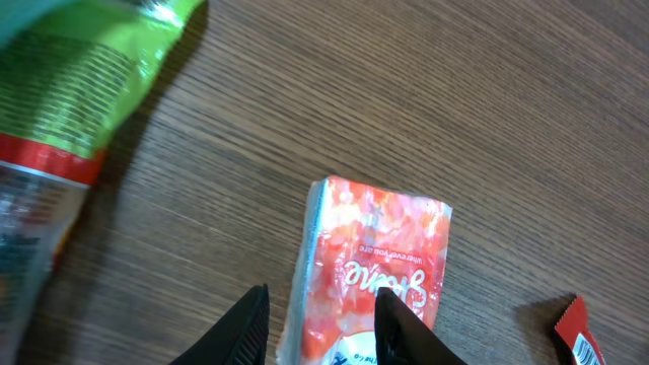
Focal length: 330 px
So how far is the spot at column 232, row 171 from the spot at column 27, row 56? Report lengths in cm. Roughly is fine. roughly 8 cm
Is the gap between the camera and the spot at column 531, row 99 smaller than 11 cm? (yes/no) no
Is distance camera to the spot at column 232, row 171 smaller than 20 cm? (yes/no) yes
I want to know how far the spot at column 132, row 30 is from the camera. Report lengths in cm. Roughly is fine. roughly 12 cm
